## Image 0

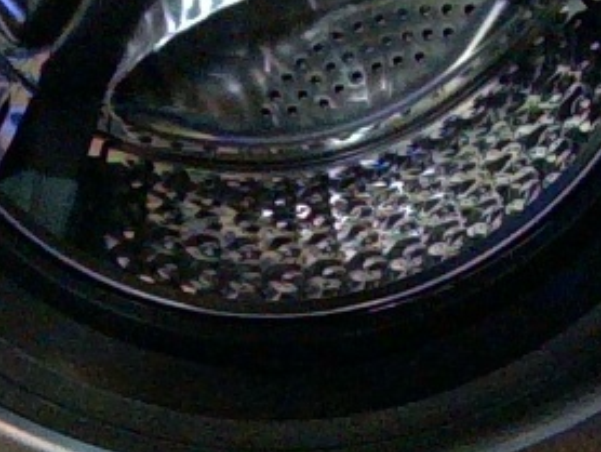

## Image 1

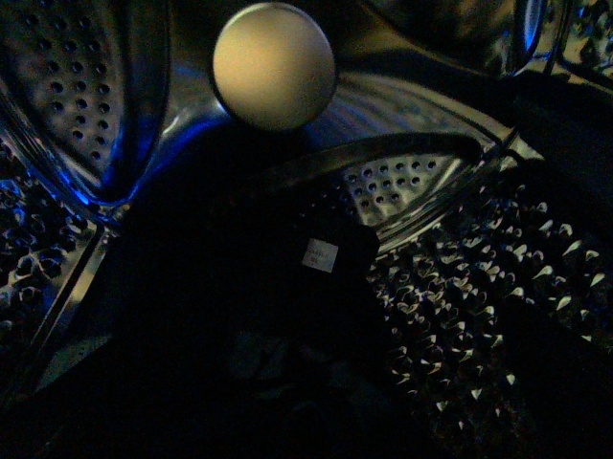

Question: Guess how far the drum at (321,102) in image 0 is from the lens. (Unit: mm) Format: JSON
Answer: {"answer_mm": 761}

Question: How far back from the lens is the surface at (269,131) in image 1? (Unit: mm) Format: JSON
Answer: {"answer_mm": 361}

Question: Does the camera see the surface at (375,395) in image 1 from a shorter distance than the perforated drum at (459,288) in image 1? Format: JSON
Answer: {"answer": true}

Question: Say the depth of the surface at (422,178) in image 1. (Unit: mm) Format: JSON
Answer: {"answer_mm": 439}

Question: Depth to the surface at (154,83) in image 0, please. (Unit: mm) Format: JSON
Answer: {"answer_mm": 734}

